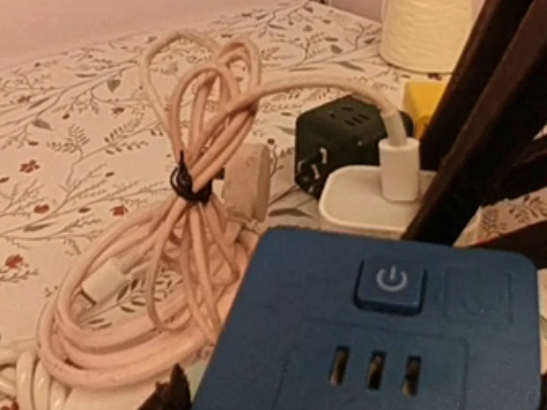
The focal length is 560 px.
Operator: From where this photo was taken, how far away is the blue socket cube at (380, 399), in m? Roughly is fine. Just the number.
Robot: 0.09
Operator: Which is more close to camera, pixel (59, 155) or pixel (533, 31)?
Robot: pixel (533, 31)
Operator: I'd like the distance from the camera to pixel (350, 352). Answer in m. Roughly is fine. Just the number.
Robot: 0.09
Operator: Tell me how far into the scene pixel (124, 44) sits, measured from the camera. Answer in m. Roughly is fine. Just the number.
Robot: 0.62
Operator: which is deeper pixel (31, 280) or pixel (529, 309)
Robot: pixel (31, 280)
